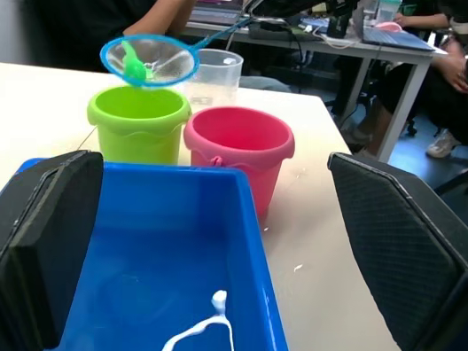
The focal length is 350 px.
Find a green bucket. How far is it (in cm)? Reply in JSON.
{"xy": [139, 120], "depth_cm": 34.4}
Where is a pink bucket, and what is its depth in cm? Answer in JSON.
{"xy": [247, 139], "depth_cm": 39.7}
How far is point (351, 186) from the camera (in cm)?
8.9
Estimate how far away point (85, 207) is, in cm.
8.4
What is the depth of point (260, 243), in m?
0.228
